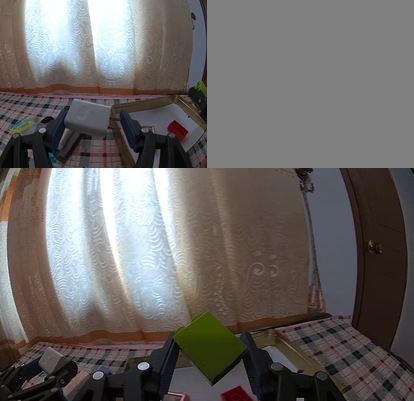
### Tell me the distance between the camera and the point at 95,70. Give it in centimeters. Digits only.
35.7

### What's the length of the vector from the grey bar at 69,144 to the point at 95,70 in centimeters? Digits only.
26.2

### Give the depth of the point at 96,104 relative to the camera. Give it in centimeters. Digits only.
11.1

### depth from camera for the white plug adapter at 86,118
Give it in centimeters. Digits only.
9.8

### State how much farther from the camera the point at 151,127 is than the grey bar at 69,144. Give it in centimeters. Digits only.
4.7

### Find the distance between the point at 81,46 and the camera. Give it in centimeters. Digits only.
30.0

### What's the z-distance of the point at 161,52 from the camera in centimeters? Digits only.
32.3

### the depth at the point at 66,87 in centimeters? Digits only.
39.9

